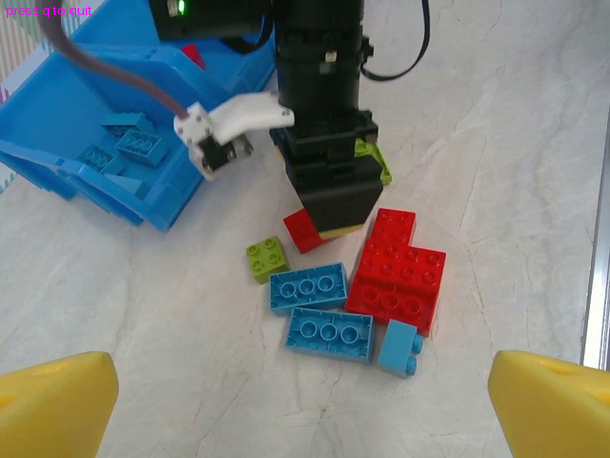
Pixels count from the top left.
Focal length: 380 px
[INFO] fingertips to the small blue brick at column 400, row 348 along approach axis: 4.9 inches
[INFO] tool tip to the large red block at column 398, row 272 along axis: 7.0 inches
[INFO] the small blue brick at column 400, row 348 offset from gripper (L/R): right by 2.7 inches
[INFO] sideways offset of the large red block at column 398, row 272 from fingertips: right by 3.0 inches
